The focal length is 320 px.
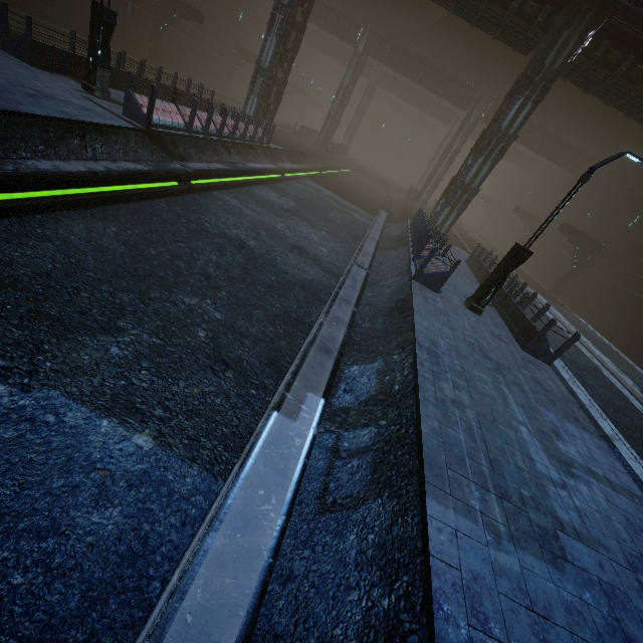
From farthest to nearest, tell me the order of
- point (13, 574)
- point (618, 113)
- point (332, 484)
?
point (618, 113), point (332, 484), point (13, 574)

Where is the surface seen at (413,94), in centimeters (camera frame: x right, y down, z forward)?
(1299, -3202, 4544)

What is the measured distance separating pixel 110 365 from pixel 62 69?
12958 mm

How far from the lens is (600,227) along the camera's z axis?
27.2 metres

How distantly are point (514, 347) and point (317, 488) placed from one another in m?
8.51

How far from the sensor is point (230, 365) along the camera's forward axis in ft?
18.0

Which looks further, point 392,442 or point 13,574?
point 392,442

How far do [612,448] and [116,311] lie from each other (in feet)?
34.6

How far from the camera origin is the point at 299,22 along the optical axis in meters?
19.3

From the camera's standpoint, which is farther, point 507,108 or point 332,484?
point 507,108

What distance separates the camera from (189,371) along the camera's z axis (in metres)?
4.99

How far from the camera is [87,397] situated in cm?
397

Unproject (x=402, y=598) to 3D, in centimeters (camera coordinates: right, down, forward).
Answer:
(75, 258, 300)

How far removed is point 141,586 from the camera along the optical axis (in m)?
2.87

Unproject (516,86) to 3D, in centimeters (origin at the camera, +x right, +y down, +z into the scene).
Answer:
(1115, -1339, 1834)

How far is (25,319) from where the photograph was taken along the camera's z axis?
4410 millimetres

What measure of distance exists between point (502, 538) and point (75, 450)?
4.90m

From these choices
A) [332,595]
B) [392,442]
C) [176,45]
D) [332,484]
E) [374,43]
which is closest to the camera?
[332,595]

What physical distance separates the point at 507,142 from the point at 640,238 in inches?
542

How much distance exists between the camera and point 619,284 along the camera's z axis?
859 inches

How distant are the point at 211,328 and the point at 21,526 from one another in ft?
12.0

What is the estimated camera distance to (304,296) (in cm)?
872

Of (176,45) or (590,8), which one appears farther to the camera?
(176,45)
